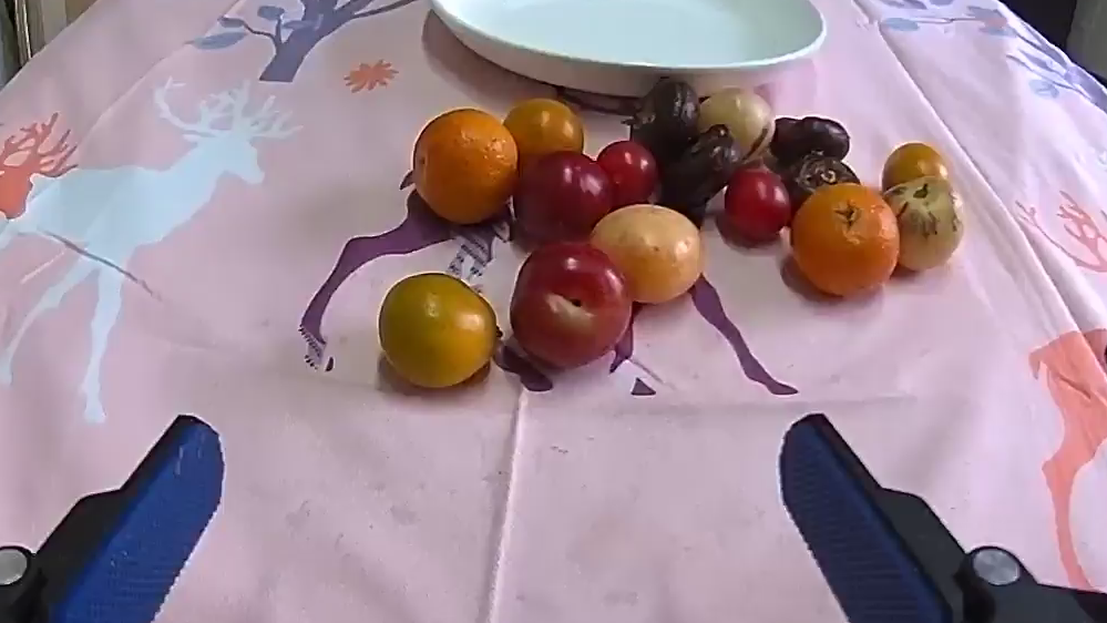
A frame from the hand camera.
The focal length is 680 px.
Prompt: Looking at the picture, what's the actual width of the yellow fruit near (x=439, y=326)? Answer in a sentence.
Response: The width of the yellow fruit near (x=439, y=326) is 3.7cm.

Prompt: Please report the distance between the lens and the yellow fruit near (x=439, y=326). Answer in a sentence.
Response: The distance between the lens and the yellow fruit near (x=439, y=326) is 20.7cm.

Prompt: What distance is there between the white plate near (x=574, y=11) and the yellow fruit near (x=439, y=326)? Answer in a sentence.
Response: From the white plate near (x=574, y=11) to the yellow fruit near (x=439, y=326) it is 31.4cm.

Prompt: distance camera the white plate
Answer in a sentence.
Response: The distance between the lens and the white plate is 45.3cm.

